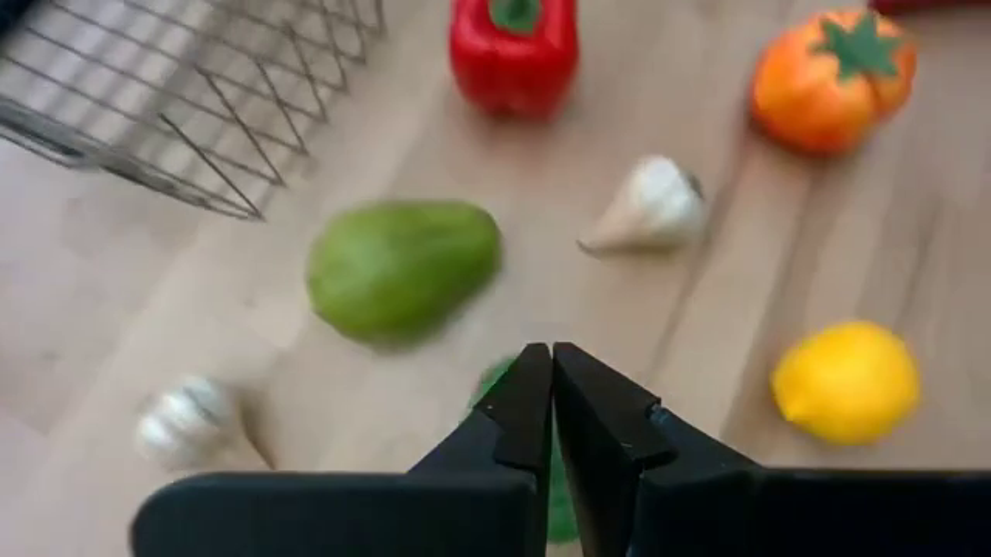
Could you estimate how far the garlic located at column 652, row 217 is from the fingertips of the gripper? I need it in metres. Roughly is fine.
0.18 metres

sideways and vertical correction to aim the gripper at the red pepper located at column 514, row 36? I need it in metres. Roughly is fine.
left: 0.00 metres, up: 0.09 metres

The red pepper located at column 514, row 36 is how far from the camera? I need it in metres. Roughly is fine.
0.26 metres

